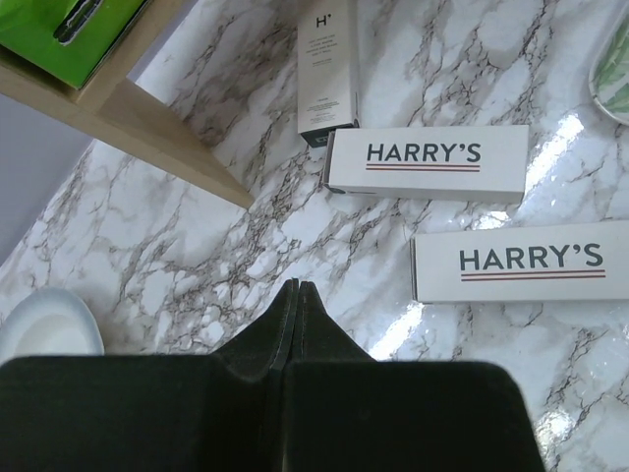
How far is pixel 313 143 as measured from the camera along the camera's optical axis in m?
0.399

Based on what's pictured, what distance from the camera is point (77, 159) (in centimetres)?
55.4

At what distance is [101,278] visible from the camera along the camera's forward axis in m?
0.494

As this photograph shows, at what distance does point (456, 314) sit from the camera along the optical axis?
33.1 cm

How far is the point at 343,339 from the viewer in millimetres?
89

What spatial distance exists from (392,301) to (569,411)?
0.157 m

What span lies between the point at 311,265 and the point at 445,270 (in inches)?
5.37

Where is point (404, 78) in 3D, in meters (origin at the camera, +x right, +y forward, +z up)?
(0.088, 0.388, 0.164)

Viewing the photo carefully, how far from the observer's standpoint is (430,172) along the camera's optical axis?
1.073 feet

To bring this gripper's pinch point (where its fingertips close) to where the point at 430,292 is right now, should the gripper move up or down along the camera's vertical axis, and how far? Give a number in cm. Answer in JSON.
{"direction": "down", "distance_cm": 2.3}

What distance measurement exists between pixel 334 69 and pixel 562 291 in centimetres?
28.1

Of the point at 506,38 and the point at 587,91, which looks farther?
the point at 506,38

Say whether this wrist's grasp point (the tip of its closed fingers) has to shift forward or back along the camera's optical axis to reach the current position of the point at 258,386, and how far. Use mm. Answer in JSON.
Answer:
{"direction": "back", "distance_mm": 105}

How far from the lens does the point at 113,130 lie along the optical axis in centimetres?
25.8

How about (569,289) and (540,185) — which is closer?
(569,289)

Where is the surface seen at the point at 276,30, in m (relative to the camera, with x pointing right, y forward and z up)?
(-0.049, 0.460, 0.252)

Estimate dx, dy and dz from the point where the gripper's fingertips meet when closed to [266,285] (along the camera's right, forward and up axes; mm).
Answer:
(-46, 255, -28)

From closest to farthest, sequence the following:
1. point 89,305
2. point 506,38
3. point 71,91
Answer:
point 71,91 → point 506,38 → point 89,305

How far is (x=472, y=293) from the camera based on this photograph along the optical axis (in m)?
0.297

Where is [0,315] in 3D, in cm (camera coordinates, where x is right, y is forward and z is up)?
(-46.3, 55.7, -10.9)

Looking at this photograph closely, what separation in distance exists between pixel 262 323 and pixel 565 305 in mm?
293

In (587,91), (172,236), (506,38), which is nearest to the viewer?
(587,91)

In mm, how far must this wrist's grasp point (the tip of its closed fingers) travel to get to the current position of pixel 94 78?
188

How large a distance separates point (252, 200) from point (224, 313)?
0.414ft

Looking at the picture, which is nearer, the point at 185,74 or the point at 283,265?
the point at 283,265

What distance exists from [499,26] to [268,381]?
0.426 metres

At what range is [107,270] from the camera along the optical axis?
0.493 metres
